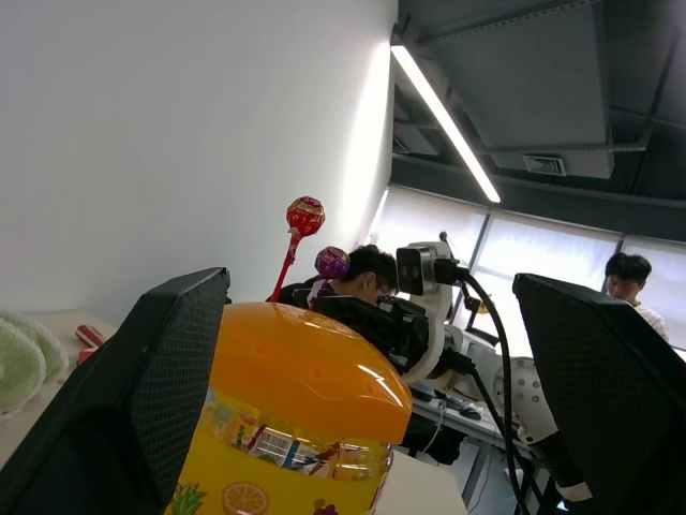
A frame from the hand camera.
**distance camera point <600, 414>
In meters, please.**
Around 0.070 meters.

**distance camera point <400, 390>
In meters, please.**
Around 0.240 meters.

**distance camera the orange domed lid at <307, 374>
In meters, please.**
Around 0.217 meters.

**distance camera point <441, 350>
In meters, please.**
Around 0.364 meters.

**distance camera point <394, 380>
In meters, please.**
Around 0.243 meters.

